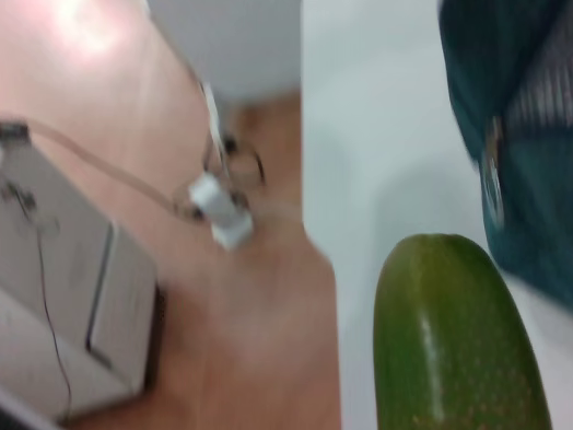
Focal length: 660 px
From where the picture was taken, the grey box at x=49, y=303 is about 1.26m away.
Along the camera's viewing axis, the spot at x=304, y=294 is 1.46m out.
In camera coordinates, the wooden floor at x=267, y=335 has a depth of 1.43m.
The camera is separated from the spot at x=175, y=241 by 1.76m.
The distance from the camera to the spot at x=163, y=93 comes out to 2.30m.
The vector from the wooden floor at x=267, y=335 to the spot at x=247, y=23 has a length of 0.81m.
